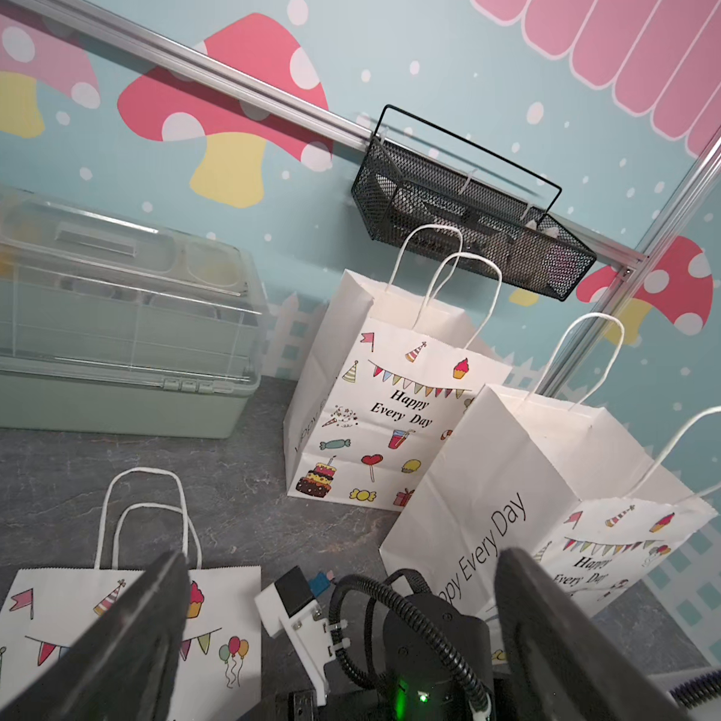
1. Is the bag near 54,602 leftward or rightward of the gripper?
Left
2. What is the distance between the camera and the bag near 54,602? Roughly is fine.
14 in
